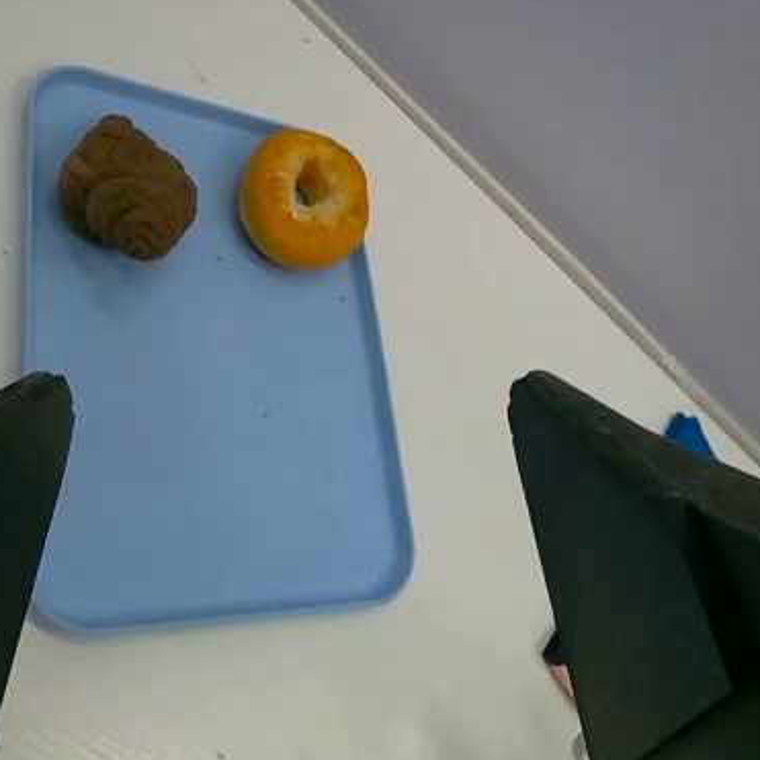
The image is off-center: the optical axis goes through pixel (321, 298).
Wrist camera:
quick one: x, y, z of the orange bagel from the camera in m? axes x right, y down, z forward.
(-0.009, -0.063, 0.502)
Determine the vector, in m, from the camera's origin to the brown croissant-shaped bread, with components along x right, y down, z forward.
(-0.097, -0.056, 0.401)
